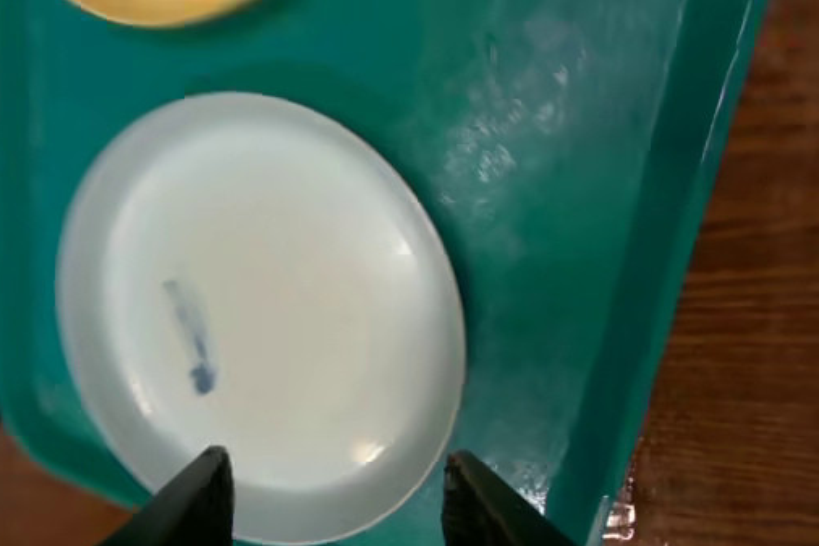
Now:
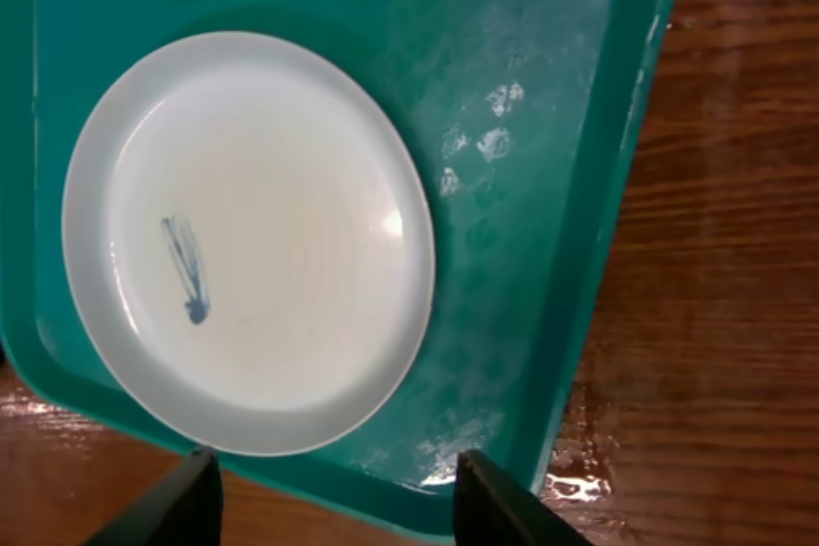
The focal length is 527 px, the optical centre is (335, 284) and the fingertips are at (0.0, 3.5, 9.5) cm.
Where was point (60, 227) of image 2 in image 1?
[56, 287]
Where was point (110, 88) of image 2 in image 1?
[106, 143]
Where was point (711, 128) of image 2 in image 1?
[784, 214]
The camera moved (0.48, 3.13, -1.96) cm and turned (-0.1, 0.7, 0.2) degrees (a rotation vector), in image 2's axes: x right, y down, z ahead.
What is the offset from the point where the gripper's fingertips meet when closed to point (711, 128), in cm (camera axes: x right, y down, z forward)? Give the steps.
In image 1: (784, 214)
Lens distortion: small
Corrected for the turn = (784, 214) rotated by (0.1, -0.7, -0.2) degrees = (773, 212)
Parallax in y = 212 - 128 = 84 px
Pixels from centre = 212 - 284 = -72 px
Depth = (focal length × move down - pixels from centre × move ahead) / parallax = (527 × 3.13 - (-72) × (-1.96)) / 84 = (1649.51 - 141.12) / 84 = 1508.39 / 84 = 18.0 cm
Right of the camera ≈ 13.0 cm
Down from the camera ≈ -5.4 cm
From the fingertips = (right, down, depth) - fingertips = (13.0, -5.4, 18.0) - (0.0, 3.5, 9.5) = (13.0, -8.9, 8.5) cm
Between the fingers? no
